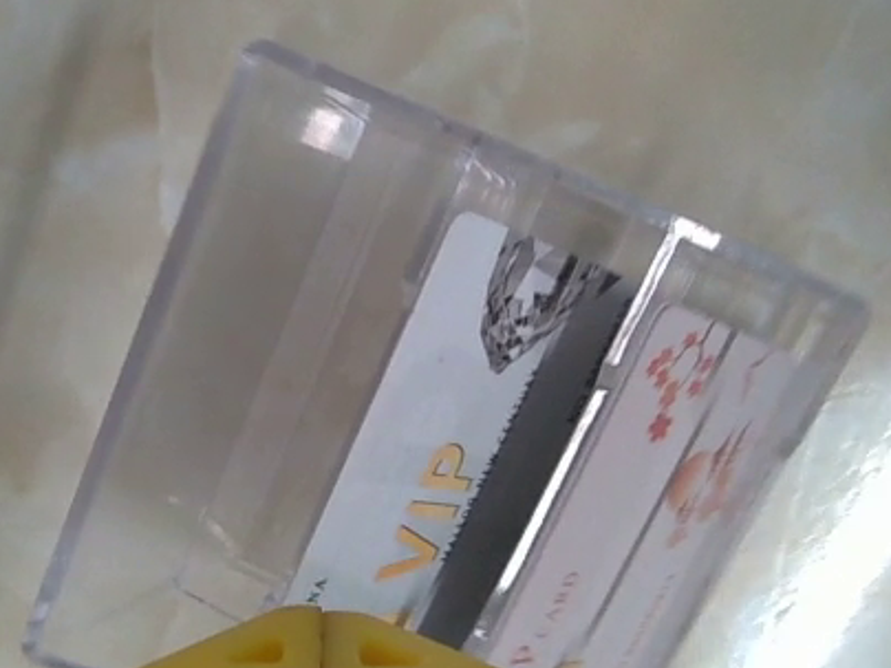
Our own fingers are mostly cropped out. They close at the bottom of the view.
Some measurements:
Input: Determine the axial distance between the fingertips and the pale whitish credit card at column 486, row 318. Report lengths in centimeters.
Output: about 5.5 centimeters
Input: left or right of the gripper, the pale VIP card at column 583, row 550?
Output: right
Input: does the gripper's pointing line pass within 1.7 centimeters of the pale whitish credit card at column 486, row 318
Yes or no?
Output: no
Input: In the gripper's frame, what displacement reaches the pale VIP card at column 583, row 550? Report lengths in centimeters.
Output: right 4.5 centimeters, down 2.6 centimeters, forward 4.9 centimeters
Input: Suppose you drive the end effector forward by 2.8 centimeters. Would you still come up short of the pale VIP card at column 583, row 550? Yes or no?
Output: yes
